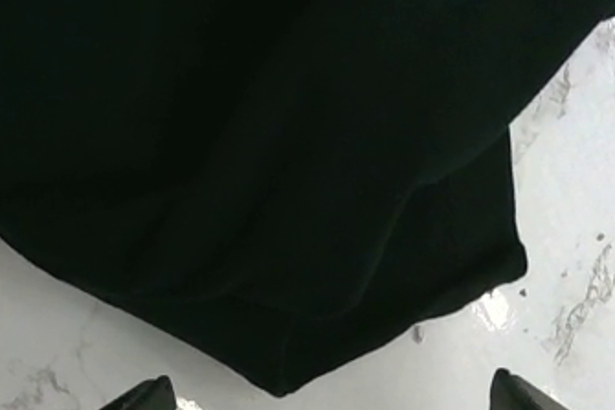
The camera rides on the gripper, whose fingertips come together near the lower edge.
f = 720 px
> How far must I push the gripper forward so the fingertips line up with the black cloth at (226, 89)?
A: 13.3 cm B: 6.7 cm C: 3.4 cm D: 1.7 cm
B
> Relative to the gripper, how far over to the left or right is the black cloth?
A: right 2.4 cm B: left 2.4 cm
B
